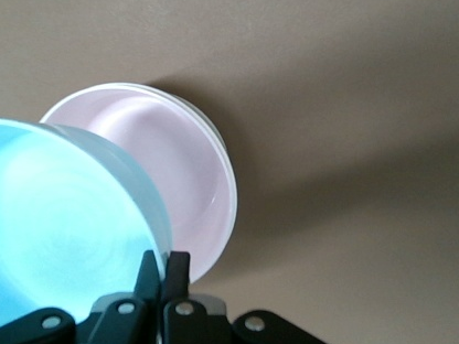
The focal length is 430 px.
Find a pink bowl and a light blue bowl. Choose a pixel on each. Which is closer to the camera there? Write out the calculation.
Pink bowl: pixel (172, 175), depth ≈ 26.0 cm
Light blue bowl: pixel (8, 232), depth ≈ 19.1 cm
Depths: 19.1 < 26.0
Closer to the camera: light blue bowl
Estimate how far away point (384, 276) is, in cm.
24.9
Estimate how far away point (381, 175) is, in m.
0.24
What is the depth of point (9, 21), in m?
0.28
